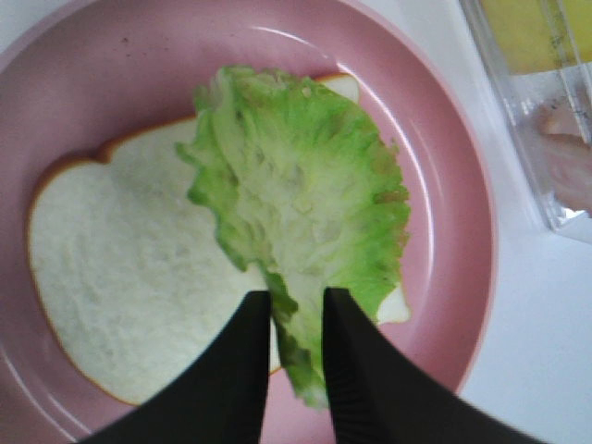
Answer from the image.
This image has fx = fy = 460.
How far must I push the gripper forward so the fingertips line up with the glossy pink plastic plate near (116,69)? Approximately 6.8 centimeters.
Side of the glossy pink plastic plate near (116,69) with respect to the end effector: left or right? Left, as far as I can tell.
